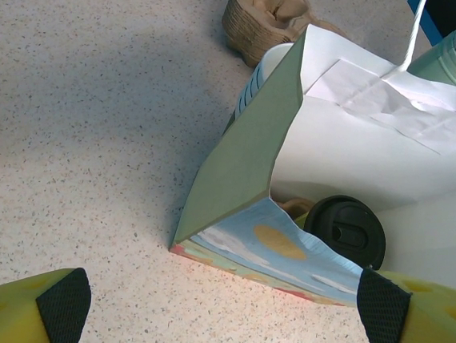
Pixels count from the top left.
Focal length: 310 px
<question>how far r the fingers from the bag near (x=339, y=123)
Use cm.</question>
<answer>roughly 20.1 cm</answer>
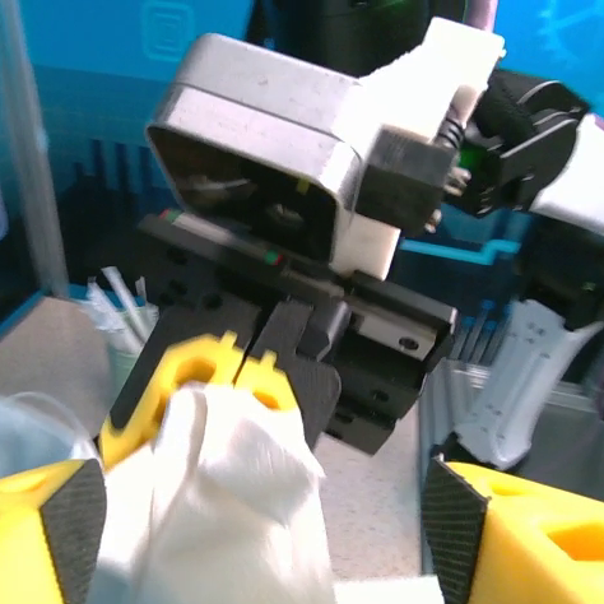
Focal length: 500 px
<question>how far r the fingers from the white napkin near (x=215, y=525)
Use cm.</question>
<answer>roughly 2.8 cm</answer>
